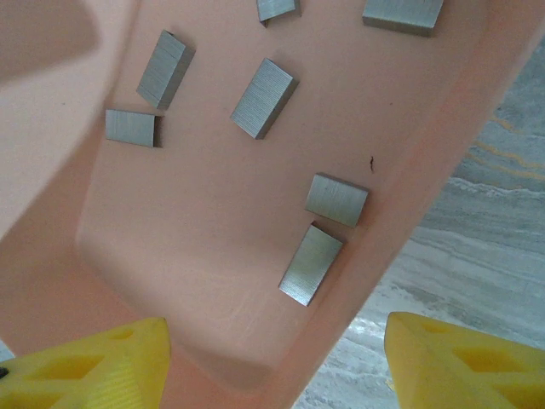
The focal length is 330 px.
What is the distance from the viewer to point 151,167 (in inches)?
5.53

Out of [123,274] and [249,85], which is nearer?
[249,85]

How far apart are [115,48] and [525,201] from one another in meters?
0.16

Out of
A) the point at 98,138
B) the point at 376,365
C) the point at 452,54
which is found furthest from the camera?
the point at 98,138

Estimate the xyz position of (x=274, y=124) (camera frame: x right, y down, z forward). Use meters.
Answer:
(0.000, -0.028, 0.115)

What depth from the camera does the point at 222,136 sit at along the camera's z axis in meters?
0.12

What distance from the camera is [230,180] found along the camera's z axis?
125mm

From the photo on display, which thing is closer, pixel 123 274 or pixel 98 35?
pixel 98 35

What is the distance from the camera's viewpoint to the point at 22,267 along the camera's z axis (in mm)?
141

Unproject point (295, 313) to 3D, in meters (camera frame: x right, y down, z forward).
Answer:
(0.008, 0.040, 0.123)

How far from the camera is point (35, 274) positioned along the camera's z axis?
146mm

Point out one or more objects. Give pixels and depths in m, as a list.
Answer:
- salmon-orange tray [197,239]: 0.136 m

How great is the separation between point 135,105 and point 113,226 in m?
0.06

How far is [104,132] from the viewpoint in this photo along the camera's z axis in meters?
0.15

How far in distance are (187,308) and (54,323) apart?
0.06 metres

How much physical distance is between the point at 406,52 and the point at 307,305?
0.282ft

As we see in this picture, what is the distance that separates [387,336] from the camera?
0.09m

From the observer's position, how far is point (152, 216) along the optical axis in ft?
0.47
